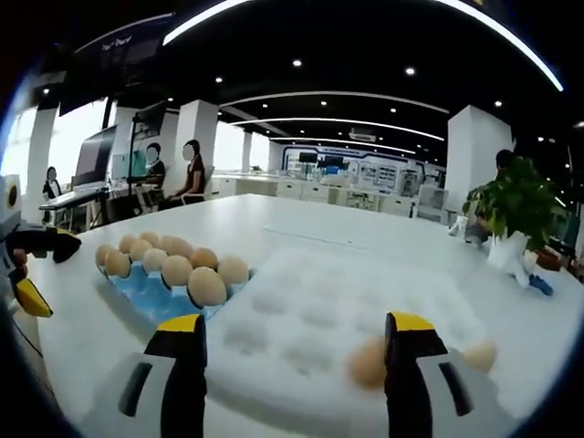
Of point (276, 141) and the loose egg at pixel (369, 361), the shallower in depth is the loose egg at pixel (369, 361).
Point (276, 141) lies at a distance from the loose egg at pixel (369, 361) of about 21.5 feet.
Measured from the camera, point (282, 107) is 15.3 feet away.
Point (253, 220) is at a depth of 2.0 feet.
